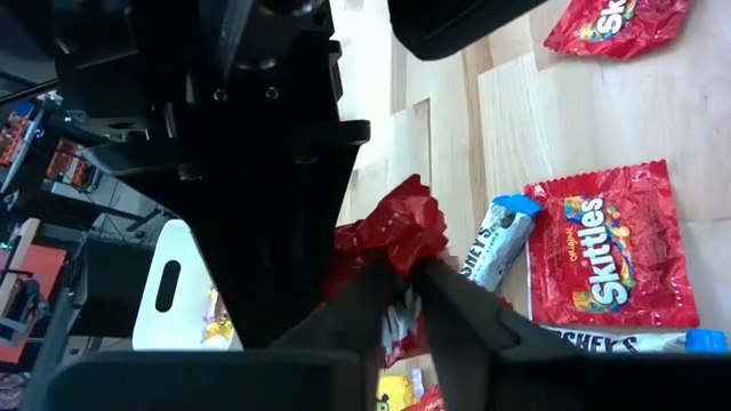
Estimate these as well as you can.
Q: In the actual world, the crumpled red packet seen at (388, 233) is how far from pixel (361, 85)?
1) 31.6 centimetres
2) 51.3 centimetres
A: 1) 31.6 centimetres
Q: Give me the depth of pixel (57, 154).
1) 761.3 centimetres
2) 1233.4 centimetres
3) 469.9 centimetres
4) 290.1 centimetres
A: 4) 290.1 centimetres
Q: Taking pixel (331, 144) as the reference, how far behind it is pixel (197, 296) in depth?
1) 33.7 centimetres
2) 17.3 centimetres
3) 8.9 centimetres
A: 1) 33.7 centimetres
